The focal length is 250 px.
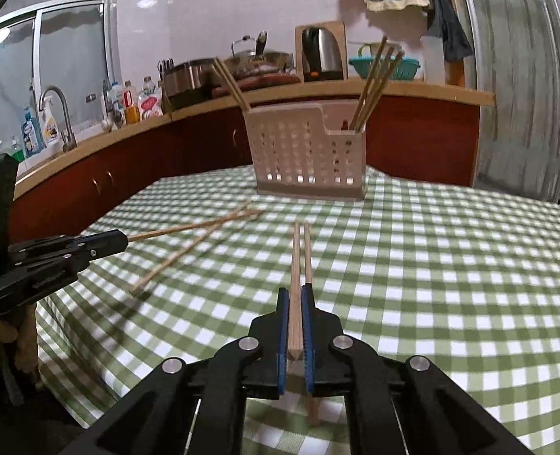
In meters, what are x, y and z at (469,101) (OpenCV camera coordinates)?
(0.470, -0.325, 0.423)

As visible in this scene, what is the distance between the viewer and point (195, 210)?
41.4 centimetres

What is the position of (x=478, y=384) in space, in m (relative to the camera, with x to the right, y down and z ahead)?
(0.136, 0.109, 0.102)

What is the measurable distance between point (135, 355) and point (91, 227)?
0.44 metres

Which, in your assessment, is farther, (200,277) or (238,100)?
(238,100)

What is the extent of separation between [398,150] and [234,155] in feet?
1.83

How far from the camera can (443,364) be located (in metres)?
0.13

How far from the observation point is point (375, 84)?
0.792ft

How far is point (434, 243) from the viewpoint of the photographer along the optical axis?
24.4cm

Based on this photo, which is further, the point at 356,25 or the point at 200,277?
the point at 356,25

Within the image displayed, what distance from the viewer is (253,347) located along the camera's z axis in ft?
0.24

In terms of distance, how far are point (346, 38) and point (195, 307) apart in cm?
127.1

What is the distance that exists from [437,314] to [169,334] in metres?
0.23

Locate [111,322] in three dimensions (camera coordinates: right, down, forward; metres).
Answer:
(-0.184, 0.100, 0.207)

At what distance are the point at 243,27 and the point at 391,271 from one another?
1.50 meters

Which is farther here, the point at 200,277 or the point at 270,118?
the point at 270,118

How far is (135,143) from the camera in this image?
2.565 feet

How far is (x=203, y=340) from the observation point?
0.19m

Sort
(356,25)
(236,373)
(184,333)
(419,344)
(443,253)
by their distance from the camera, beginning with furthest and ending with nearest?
1. (356,25)
2. (443,253)
3. (184,333)
4. (419,344)
5. (236,373)

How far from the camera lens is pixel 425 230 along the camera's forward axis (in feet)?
0.88

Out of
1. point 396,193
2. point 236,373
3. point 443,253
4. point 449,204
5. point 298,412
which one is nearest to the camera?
point 236,373

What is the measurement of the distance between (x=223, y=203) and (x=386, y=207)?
26.4 cm

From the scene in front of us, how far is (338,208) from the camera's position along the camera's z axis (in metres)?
0.35
